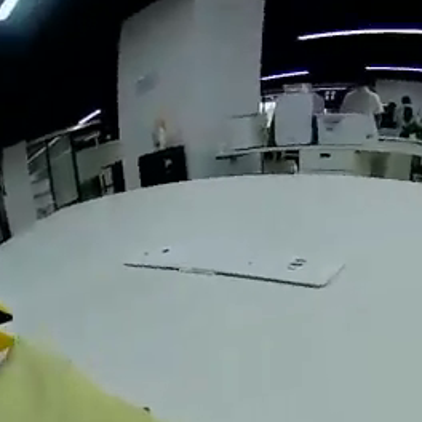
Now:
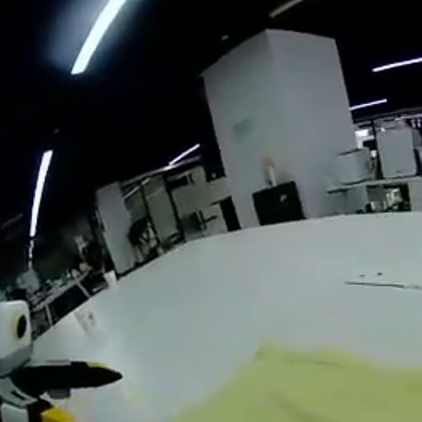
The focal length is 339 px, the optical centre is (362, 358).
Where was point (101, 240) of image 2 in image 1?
[1, 206]
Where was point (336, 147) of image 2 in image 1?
[234, 111]
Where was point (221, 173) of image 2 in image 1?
[115, 134]
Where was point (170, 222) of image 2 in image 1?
[70, 187]
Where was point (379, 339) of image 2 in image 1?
[88, 365]
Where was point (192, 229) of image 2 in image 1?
[92, 195]
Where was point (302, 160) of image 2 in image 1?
[199, 124]
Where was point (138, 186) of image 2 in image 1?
[44, 146]
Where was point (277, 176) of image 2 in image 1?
[166, 139]
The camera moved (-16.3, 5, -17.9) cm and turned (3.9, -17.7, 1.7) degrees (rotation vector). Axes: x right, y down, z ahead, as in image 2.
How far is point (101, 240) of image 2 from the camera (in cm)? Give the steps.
Match in image 1: (1, 206)
Lens distortion: too large to triangulate
Depth by eye ≈ 439.8 cm
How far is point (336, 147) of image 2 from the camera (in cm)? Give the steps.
Match in image 1: (234, 111)
Lens distortion: too large to triangulate
Depth by eye ≈ 279.5 cm
